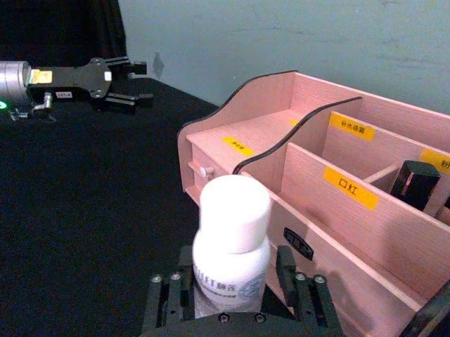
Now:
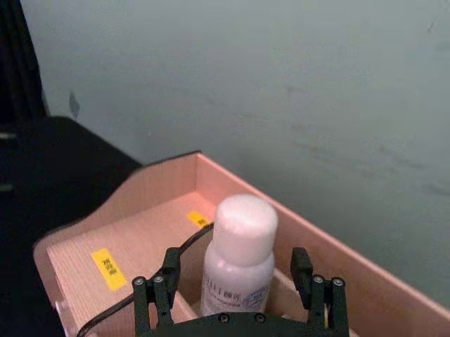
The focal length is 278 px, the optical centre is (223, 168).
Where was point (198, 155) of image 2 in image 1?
[296, 73]
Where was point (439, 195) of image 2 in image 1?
out of view
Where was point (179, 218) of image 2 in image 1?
[282, 123]
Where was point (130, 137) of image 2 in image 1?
[213, 85]
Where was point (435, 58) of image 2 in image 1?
out of view
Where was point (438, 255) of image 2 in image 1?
out of view
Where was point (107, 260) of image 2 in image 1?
[235, 142]
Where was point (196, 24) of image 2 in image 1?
out of view
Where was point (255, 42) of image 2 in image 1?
out of view
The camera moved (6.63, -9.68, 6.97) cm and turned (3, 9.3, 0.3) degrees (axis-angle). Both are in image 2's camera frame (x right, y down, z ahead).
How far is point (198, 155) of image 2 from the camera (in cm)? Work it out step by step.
In image 1: (296, 73)
Lens distortion: small
Corrected for the turn = (296, 73) rotated by (-3, -9.3, -0.3) degrees = (248, 91)
Disparity in y = 91 - 155 = -64 px
Pixels from centre = 91 - 168 = -77 px
Depth = (focal length * move down - pixels from centre * move ahead) / disparity = (278 * (-9.68) - (-77) * 6.97) / (-64) = (-2691.04 - (-536.69)) / (-64) = -2154.35 / (-64) = 33.7 cm
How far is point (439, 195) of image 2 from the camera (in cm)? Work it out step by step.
In image 1: out of view, so can't triangulate
Depth ~ 24.3 cm
